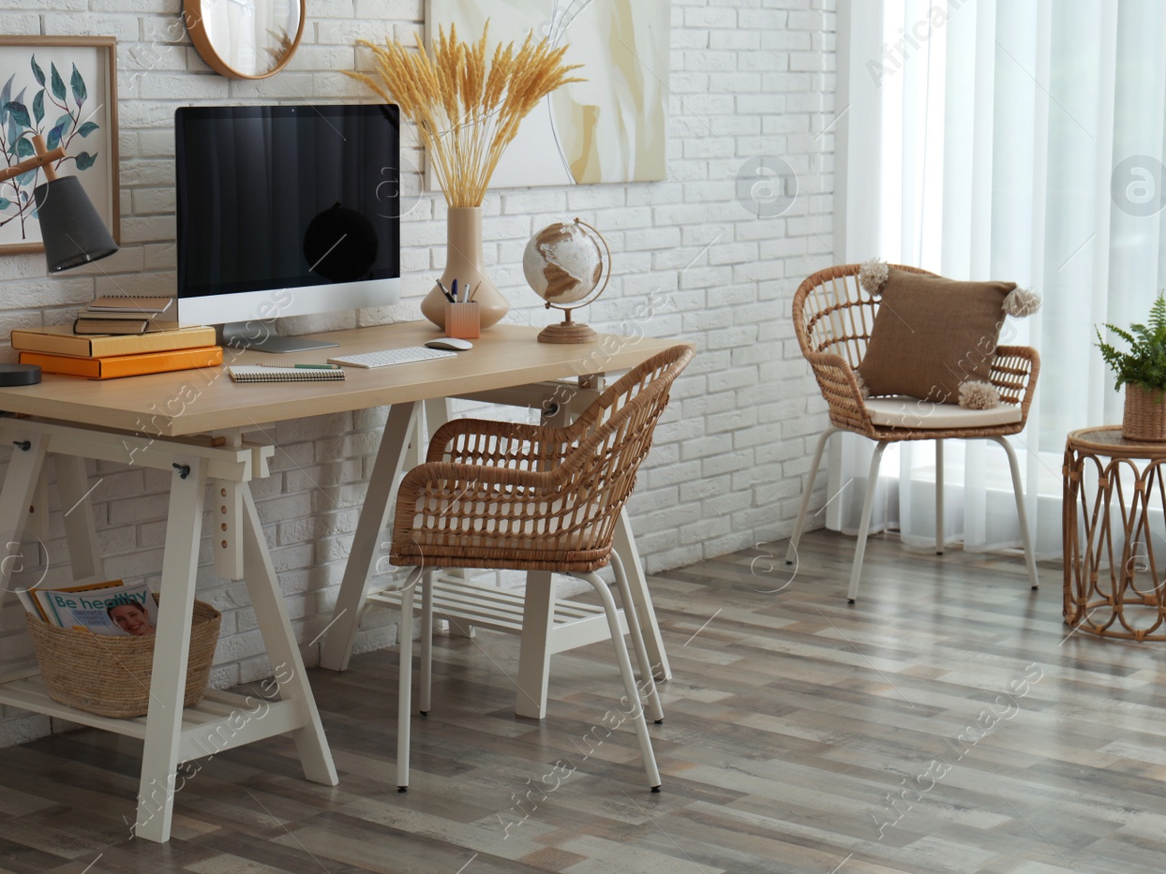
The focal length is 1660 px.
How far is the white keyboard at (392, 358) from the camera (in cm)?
322.1
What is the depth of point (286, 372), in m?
2.979
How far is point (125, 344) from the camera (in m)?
3.002
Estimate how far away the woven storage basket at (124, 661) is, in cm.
291.2
